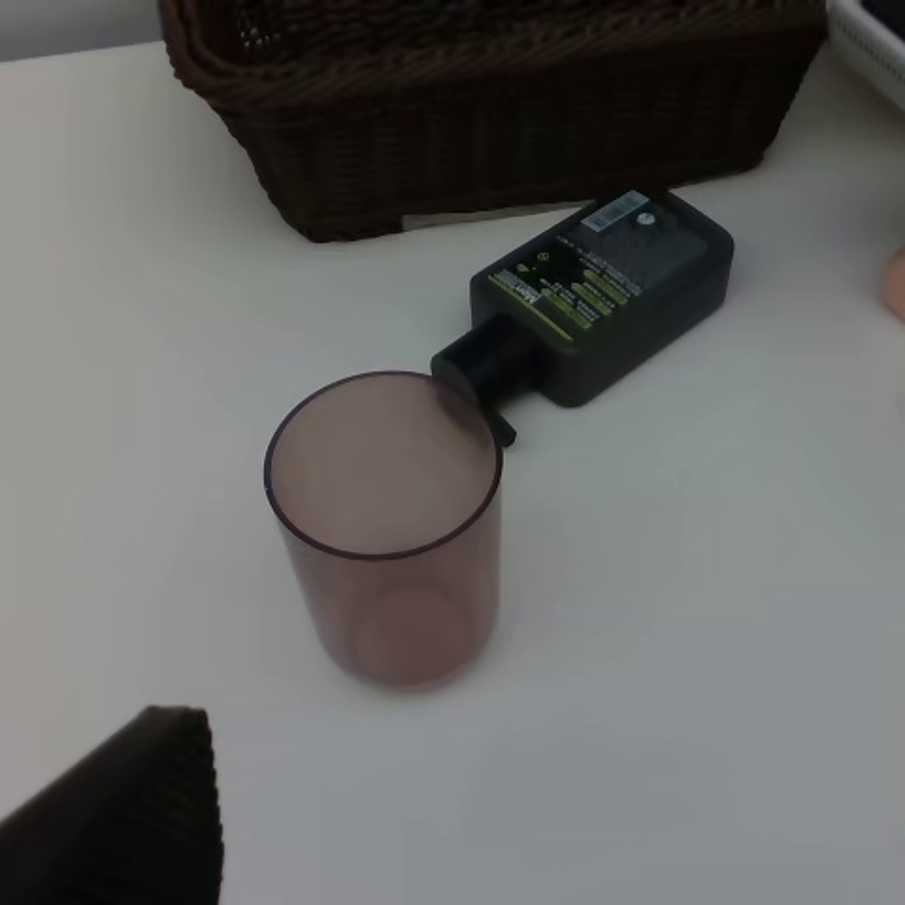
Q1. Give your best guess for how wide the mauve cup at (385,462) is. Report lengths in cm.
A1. Best guess: 6.4 centimetres.

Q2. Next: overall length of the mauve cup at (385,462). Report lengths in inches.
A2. Maybe 4.1 inches.

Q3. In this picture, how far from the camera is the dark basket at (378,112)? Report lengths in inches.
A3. It's 18.4 inches away.

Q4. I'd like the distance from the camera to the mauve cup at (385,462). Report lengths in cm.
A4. The mauve cup at (385,462) sits about 37.6 centimetres away.

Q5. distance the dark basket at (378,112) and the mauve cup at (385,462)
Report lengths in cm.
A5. ~17.0 centimetres

